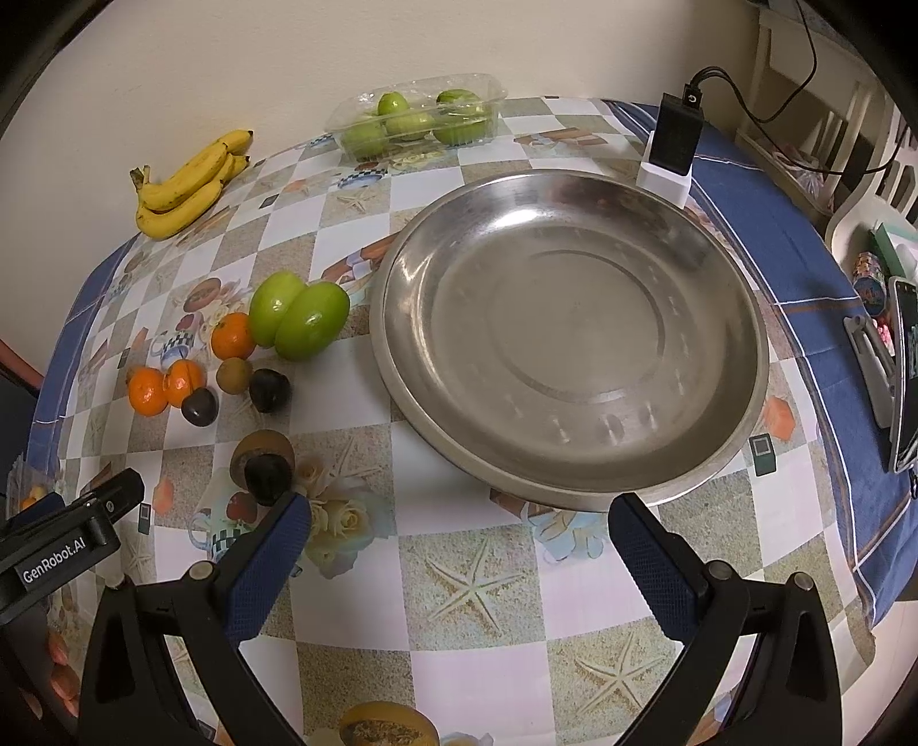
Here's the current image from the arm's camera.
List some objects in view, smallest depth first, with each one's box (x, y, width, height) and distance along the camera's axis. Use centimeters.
1. dark purple fruit: [244, 453, 49, 54]; 16.8 cm
2. dark purple fruit: [248, 368, 43, 46]; 19.0 cm
3. green fruit: [275, 281, 75, 79]; 19.3 cm
4. dark purple fruit: [181, 387, 38, 41]; 19.5 cm
5. small orange fruit: [162, 359, 45, 49]; 19.7 cm
6. small brown fruit: [216, 358, 36, 37]; 19.9 cm
7. round metal tray: [371, 170, 397, 341]; 19.9 cm
8. green fruit: [248, 270, 57, 77]; 20.1 cm
9. small orange fruit: [211, 312, 44, 48]; 20.5 cm
10. clear plastic container: [326, 73, 181, 88]; 25.8 cm
11. green fruit: [385, 110, 49, 31]; 27.0 cm
12. green fruit: [341, 118, 46, 42]; 28.1 cm
13. green fruit: [433, 119, 58, 27]; 28.5 cm
14. green fruit: [376, 92, 34, 24]; 31.0 cm

